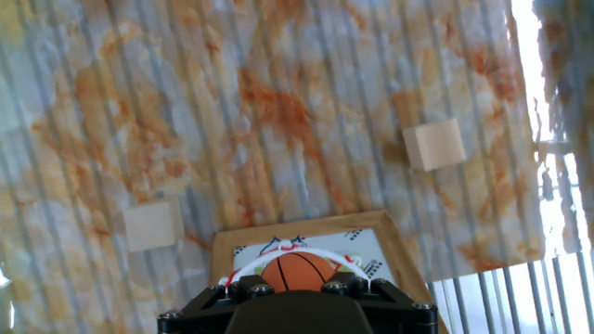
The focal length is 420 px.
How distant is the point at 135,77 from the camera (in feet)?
1.95

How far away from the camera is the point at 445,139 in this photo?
1.866 ft

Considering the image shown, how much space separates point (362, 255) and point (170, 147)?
1.026 feet

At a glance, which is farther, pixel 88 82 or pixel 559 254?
pixel 559 254

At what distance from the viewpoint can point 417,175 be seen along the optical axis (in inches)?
24.87

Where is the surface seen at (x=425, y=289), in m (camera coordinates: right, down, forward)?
(0.147, 0.138, 0.496)

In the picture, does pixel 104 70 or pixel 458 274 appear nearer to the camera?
pixel 104 70

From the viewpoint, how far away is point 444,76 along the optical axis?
62.0 cm

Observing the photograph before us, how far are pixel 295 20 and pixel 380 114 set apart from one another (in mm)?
183

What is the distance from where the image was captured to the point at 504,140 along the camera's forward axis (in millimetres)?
635

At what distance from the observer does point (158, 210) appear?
1.819 feet

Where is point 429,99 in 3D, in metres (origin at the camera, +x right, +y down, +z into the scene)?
(0.190, -0.109, 0.622)

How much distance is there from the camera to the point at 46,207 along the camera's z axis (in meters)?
0.60

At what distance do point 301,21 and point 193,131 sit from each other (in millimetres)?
220

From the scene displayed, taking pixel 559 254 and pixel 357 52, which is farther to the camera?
pixel 559 254

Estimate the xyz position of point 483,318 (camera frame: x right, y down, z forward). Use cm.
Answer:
(28.5, 22.8, 65.9)

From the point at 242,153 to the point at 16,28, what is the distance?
0.36m

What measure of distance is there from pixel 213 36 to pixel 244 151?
168mm

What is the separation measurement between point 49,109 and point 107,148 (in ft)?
0.31

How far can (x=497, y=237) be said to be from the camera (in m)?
0.65

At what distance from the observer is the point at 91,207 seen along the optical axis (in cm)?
60.9
